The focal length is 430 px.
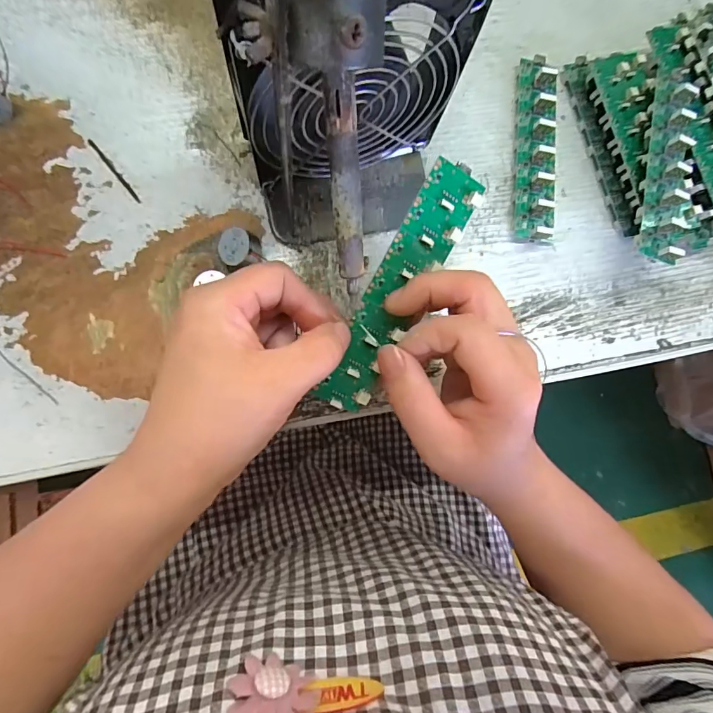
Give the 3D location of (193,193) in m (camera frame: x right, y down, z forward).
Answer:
(-0.107, -0.107, 0.285)

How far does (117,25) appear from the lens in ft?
0.964

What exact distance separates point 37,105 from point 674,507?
1.293m

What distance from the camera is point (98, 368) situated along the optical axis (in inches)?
10.46

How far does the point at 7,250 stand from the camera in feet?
0.876

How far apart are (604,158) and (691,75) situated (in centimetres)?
8.7

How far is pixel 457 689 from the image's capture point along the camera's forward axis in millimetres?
191

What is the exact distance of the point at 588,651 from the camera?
8.60 inches

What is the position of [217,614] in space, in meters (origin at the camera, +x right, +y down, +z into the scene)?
(-0.072, 0.134, 0.226)

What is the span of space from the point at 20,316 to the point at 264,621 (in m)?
0.228

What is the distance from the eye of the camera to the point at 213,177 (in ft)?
0.943

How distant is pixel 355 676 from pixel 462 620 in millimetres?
58

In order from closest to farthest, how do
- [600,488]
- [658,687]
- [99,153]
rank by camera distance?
[658,687] < [99,153] < [600,488]

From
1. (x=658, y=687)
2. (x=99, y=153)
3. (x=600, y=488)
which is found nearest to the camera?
(x=658, y=687)

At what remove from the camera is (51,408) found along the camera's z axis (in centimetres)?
25.9

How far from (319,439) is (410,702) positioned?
0.341m

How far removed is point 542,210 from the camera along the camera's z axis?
30.0 cm

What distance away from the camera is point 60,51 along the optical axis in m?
0.287

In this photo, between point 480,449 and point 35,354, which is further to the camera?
point 35,354

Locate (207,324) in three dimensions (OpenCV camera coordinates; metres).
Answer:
(-0.062, -0.013, 0.181)

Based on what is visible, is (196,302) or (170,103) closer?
(196,302)

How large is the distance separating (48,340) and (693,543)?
4.201ft

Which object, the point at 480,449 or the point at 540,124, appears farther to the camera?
the point at 540,124
